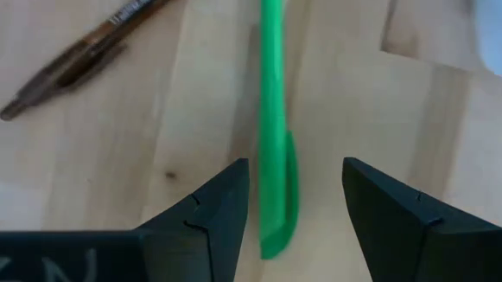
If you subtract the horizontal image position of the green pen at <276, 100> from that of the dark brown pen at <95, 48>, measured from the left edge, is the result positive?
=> no
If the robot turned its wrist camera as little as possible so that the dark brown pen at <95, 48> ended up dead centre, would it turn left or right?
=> left
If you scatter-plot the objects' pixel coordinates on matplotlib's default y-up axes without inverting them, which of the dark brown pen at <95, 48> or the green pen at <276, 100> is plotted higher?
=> the green pen
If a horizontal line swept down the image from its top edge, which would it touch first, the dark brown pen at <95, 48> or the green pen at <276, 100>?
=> the dark brown pen
